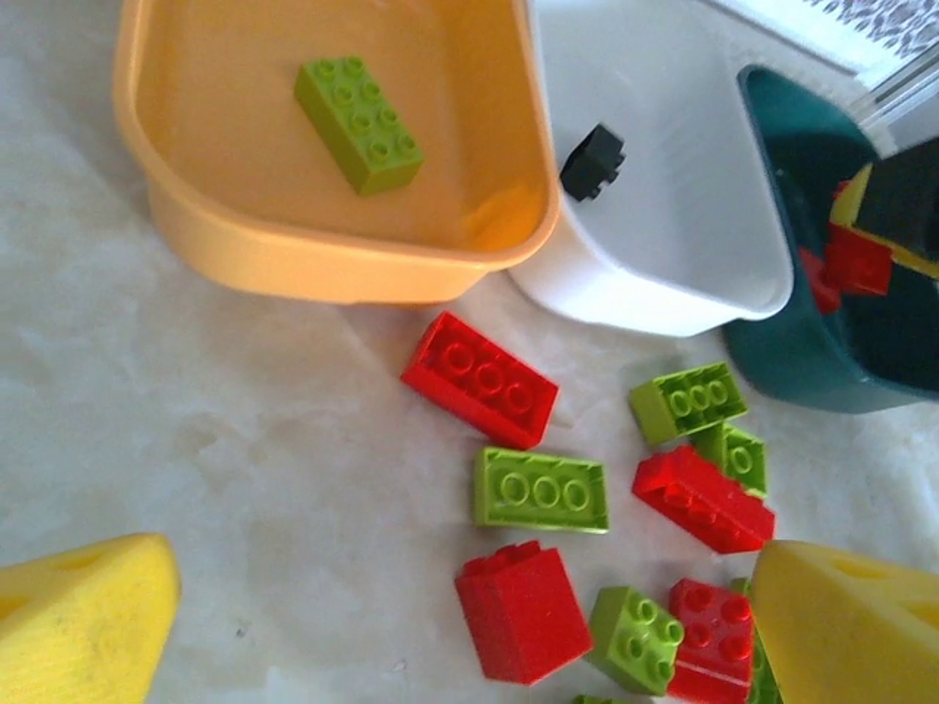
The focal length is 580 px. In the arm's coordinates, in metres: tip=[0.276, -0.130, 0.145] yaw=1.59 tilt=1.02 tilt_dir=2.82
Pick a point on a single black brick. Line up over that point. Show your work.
Single black brick: at (592, 160)
Where the gripper would land: (279, 610)
Error right in the image: about 0.130 m
Error up in the image: about 0.235 m
Image right, in the arm's axes = (cos(yaw), sin(yaw)) = (cos(1.59), sin(1.59)) = (-0.019, 1.000)
Image up, in the arm's axes = (-sin(yaw), cos(yaw)) = (-1.000, -0.019)
Move = error right * image right + error up * image up = 0.130 * (-0.019, 1.000) + 0.235 * (-1.000, -0.019) = (-0.237, 0.126) m
New position = tip + move = (0.276, -0.130) + (-0.237, 0.126) = (0.039, -0.004) m
Distance to move = sqrt((-0.237)^2 + 0.126^2) = 0.268 m
Lined up to begin with (within 0.02 m)? 0.268 >= 0.02, so no
